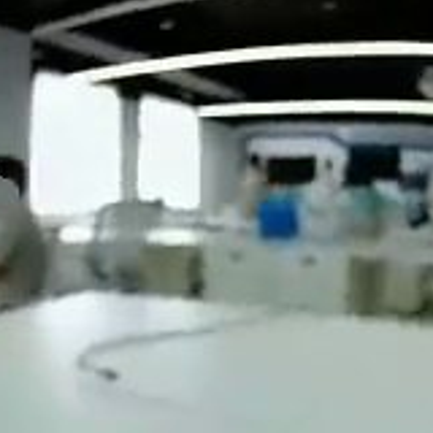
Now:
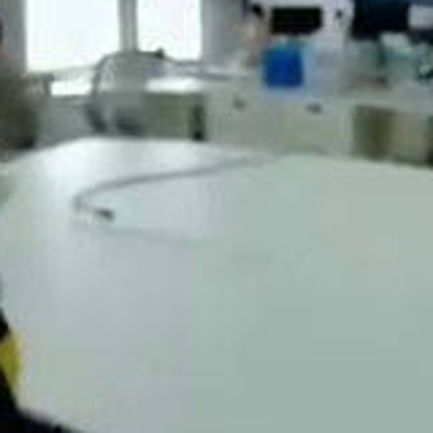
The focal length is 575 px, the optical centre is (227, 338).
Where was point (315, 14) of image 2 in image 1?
[309, 164]
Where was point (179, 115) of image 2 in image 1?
[178, 268]
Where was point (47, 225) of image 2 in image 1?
[53, 383]
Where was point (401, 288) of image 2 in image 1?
out of view
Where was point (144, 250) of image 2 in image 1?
[148, 412]
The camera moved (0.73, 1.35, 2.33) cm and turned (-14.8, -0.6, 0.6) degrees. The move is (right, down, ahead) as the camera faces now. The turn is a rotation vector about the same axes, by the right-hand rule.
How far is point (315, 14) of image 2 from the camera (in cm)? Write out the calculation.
In image 1: (309, 164)
Lens distortion: too large to triangulate
Depth by eye: about 429.1 cm
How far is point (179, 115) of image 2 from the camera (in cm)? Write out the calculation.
In image 1: (178, 268)
Lens distortion: too large to triangulate
Depth by eye: about 278.8 cm
